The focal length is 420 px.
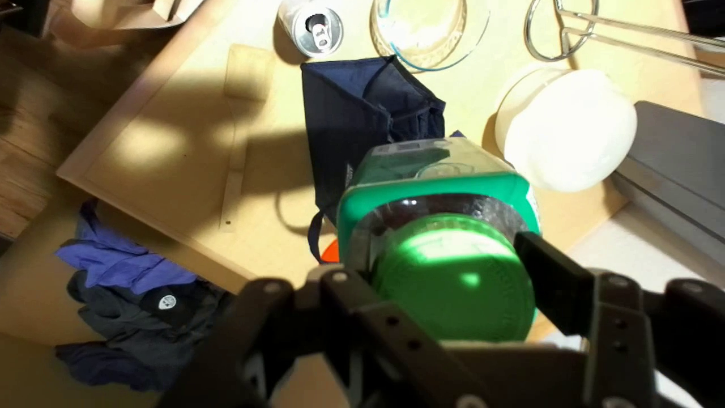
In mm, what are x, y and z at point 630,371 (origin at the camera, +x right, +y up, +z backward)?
(50, -31, -78)

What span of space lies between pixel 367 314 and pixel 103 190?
25.33 inches

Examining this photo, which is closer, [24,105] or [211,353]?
[211,353]

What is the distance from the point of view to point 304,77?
605 mm

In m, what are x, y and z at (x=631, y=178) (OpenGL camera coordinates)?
(0.531, 0.054, -0.833)

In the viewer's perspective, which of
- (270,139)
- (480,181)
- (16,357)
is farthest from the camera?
(16,357)

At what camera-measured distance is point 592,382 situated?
74 millimetres

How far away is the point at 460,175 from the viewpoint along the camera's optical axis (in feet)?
0.553

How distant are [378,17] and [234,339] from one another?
581 millimetres

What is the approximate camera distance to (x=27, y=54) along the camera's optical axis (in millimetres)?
1171

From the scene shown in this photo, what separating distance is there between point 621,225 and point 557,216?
0.177m

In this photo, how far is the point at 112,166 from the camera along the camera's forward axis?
59.7 cm

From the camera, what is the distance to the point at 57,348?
1.082 meters

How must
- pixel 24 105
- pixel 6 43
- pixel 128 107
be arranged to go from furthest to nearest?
pixel 24 105 → pixel 6 43 → pixel 128 107

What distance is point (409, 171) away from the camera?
0.185 m

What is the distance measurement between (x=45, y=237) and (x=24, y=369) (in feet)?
1.043

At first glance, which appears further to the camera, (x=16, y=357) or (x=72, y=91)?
(x=72, y=91)

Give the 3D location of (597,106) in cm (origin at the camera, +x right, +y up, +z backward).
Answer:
(36.3, 15.5, -65.3)

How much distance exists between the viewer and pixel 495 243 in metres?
0.135

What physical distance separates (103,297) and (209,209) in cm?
43.8

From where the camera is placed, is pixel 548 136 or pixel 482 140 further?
pixel 482 140

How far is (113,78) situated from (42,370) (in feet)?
2.730

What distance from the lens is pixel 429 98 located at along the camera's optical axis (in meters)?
0.446
